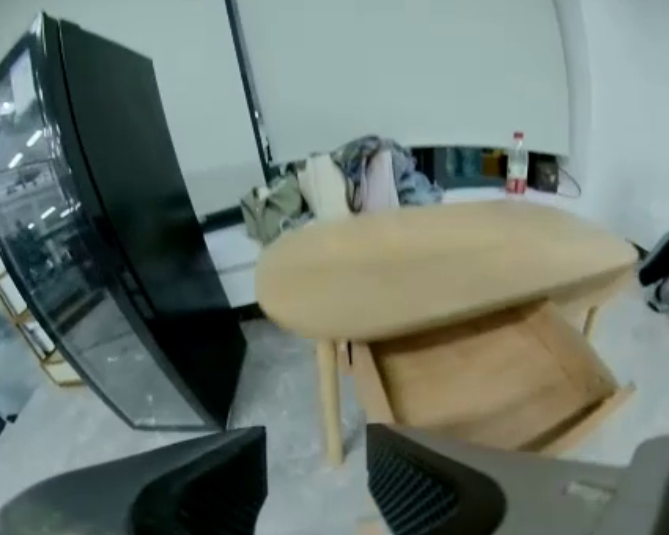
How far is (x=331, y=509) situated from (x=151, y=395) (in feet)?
1.76

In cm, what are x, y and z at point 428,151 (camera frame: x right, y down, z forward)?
(46.6, -57.6, 111.7)

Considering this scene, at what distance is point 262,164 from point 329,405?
3.220ft

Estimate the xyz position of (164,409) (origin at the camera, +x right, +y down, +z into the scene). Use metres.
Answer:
(-0.478, 0.390, 0.492)

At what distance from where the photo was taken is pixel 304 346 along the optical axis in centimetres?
86.0

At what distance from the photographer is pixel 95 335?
36.5 cm

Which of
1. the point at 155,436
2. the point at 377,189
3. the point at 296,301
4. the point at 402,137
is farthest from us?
the point at 402,137

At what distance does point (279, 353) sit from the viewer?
844 mm

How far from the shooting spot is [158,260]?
1.484 feet

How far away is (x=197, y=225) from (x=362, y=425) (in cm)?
76.0

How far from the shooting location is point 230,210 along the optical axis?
1070mm

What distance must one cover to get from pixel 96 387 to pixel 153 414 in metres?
0.19

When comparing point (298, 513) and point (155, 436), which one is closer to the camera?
point (298, 513)

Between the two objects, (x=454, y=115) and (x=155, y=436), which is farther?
(x=454, y=115)

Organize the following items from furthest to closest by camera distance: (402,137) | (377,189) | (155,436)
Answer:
(402,137) → (377,189) → (155,436)

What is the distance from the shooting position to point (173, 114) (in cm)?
80.3

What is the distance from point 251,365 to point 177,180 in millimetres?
668

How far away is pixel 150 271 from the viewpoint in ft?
1.37

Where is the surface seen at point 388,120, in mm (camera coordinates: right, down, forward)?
(250, -676, 1025)

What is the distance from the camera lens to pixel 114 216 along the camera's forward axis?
0.33 metres

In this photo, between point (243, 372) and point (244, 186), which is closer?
point (243, 372)

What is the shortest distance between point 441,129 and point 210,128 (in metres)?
1.04

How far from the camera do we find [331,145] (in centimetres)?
105.3
